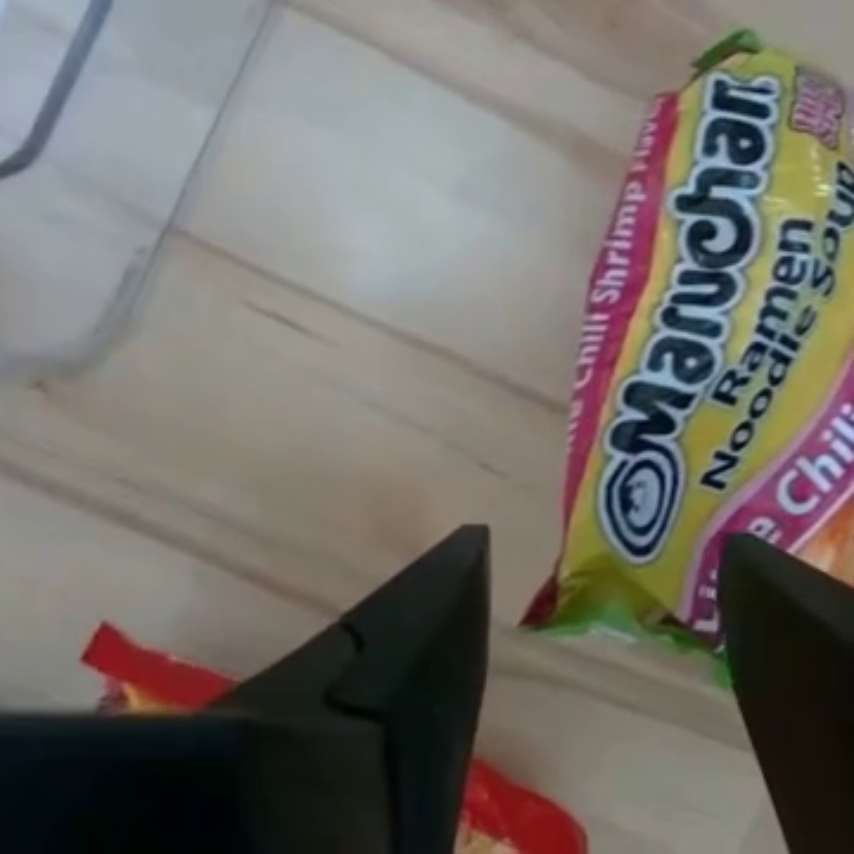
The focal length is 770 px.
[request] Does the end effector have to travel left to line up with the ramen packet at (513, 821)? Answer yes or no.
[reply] Yes
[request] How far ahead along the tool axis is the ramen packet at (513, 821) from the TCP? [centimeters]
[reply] 6
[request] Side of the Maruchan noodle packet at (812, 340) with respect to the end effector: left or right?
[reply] right
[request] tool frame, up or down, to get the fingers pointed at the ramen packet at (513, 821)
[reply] down
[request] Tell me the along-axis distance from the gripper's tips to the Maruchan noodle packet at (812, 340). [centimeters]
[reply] 5
